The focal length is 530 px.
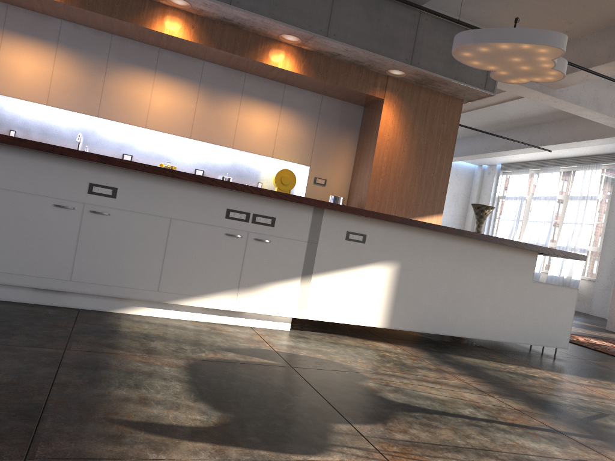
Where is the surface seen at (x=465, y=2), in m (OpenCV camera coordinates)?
(1.72, -3.05, 6.75)

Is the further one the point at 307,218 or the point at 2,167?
the point at 307,218

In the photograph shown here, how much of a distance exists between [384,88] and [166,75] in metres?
2.47

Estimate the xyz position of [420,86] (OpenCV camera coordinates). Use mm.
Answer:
(1082, -1873, 6407)

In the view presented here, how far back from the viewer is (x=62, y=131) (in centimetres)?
574

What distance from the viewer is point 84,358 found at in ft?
7.72

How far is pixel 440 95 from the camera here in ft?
21.4

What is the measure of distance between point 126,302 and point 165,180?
0.83 m

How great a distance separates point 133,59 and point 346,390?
469 centimetres

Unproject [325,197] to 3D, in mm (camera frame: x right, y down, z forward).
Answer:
(-62, -563, 6660)

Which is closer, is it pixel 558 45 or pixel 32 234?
pixel 32 234

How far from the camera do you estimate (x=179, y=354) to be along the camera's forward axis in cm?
269

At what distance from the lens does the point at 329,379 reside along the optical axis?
274 cm

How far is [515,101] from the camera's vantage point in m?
10.3

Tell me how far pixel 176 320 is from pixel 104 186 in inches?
38.1

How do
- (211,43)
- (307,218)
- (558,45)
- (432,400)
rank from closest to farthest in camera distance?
(432,400)
(307,218)
(558,45)
(211,43)

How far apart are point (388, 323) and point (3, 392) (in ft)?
9.08

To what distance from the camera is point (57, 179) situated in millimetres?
3185

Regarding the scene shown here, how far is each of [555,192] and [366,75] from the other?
10.2 m

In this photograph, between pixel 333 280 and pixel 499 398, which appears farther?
pixel 333 280

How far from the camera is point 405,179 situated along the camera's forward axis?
6.43 m

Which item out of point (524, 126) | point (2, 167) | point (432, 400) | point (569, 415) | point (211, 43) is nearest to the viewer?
point (432, 400)

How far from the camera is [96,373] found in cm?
218
